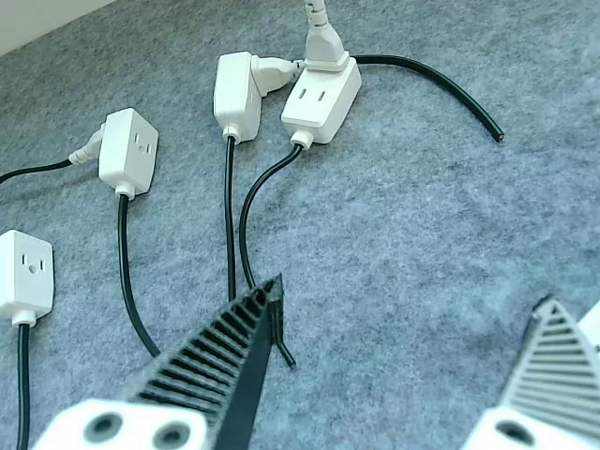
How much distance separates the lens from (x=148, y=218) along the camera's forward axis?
0.256m

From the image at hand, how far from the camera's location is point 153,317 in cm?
22.3

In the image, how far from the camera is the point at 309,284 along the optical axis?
20.1 cm

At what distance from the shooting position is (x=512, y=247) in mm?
178

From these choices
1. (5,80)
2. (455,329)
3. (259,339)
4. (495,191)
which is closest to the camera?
(259,339)

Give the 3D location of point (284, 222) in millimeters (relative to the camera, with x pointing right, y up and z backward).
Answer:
(-8, 1, -222)

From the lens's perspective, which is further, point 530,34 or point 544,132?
point 530,34

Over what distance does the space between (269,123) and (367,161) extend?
7.2 cm

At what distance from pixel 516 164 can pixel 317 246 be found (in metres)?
0.099

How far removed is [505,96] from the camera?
0.697 ft

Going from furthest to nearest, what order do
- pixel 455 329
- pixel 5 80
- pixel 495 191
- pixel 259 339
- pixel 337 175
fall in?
pixel 5 80
pixel 337 175
pixel 495 191
pixel 455 329
pixel 259 339

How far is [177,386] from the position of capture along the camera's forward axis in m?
0.084

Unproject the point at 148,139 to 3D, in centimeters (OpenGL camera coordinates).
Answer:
(-9.7, 5.5, -27.3)

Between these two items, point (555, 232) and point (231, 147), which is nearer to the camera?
point (555, 232)

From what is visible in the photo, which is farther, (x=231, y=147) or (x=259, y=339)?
(x=231, y=147)

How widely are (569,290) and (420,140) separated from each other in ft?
0.316

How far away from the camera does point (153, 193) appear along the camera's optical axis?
265 millimetres

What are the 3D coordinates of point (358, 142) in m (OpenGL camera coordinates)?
(0.032, 0.044, -0.229)

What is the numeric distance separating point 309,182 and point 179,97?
13.3 centimetres

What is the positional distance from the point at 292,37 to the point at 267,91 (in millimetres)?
51

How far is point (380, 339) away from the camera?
7.07 inches

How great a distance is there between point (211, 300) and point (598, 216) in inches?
6.98

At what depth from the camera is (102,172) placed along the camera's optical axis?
249 mm
